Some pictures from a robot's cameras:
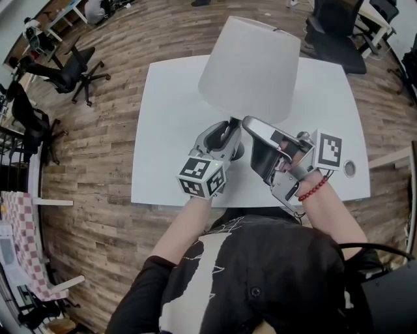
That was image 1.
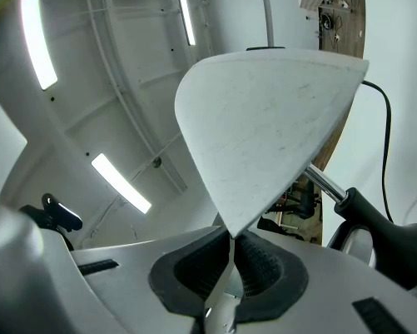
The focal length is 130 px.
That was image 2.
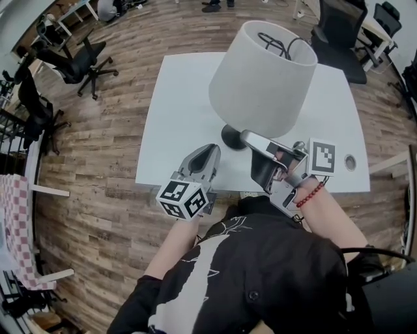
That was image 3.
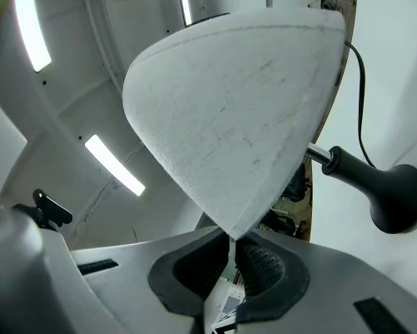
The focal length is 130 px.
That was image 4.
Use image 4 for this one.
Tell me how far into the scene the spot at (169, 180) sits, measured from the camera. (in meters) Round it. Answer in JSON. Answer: {"value_m": 3.8}
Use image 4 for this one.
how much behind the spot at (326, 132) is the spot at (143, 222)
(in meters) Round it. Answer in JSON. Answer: {"value_m": 2.7}
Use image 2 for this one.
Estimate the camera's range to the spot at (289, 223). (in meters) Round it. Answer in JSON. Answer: {"value_m": 3.4}
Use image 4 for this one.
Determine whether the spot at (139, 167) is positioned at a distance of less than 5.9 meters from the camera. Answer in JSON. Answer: {"value": true}
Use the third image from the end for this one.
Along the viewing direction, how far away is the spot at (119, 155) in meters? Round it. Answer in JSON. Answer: {"value_m": 2.3}
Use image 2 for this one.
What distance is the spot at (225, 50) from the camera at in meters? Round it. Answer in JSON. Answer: {"value_m": 3.0}
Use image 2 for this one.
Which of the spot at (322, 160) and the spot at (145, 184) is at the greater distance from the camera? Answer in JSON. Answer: {"value": "spot at (145, 184)"}
